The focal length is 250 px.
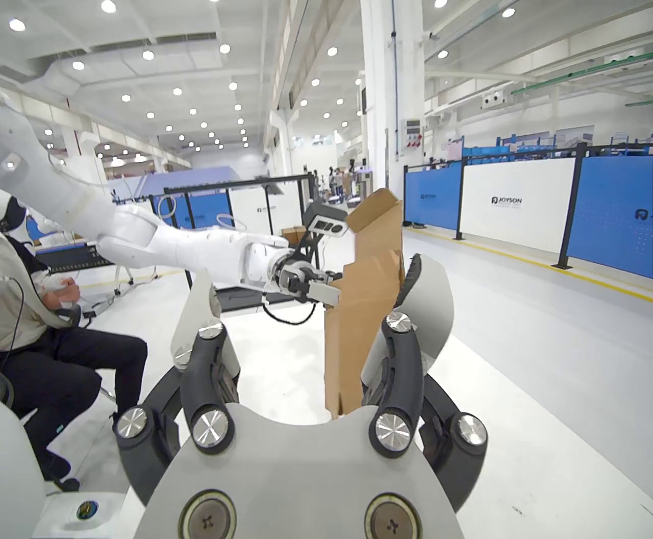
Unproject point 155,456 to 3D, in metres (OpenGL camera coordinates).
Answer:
(-0.037, -0.047, -0.059)

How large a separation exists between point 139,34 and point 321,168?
3507 mm

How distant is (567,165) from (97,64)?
21.478 ft

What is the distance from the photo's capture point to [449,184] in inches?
120.67

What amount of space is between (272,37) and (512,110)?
4242mm

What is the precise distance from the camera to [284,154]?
5.070m

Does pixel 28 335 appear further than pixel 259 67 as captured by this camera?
No

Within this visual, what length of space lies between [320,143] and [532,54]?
381.3cm

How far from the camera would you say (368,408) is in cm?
6.4

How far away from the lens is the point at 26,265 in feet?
2.381

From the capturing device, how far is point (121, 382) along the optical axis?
0.935 metres

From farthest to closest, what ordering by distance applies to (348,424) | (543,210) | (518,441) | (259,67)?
1. (259,67)
2. (543,210)
3. (518,441)
4. (348,424)

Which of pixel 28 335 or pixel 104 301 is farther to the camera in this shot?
pixel 104 301

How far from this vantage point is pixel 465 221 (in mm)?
2956

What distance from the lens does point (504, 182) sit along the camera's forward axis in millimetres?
2449

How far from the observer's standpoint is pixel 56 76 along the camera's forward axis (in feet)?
12.484

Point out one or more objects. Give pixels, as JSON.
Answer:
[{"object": "carton", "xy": [364, 300]}]

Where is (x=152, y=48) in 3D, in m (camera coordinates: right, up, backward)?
(-2.536, 3.521, -3.835)
